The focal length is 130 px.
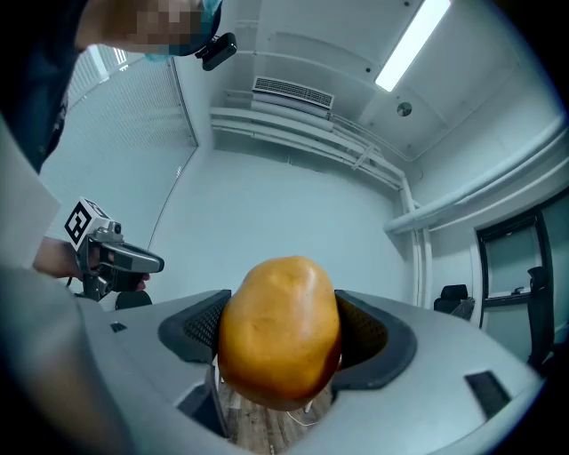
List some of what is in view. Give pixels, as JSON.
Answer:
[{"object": "orange food", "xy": [280, 330]}]

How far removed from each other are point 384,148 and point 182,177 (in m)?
2.874

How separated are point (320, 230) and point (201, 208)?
1.441 metres

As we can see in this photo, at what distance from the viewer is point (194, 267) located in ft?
3.847

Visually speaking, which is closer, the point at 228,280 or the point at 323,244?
the point at 228,280

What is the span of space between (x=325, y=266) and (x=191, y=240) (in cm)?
152.2

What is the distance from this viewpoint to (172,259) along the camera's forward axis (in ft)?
3.723

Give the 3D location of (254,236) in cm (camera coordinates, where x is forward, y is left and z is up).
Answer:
(142.3, 31.7, -12.8)

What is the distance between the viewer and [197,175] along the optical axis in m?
1.502

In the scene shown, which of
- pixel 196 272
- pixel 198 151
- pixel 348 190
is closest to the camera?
pixel 196 272

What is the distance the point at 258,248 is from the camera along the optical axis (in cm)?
139.2

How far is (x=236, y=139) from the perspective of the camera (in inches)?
72.28

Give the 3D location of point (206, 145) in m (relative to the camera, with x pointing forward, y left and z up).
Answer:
(1.475, 1.021, 1.054)

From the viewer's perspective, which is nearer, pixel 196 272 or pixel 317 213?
pixel 196 272

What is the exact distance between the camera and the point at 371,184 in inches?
83.99

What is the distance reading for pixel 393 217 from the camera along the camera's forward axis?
2013 mm

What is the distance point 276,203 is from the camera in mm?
1613

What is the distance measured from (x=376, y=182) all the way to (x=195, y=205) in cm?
295.9
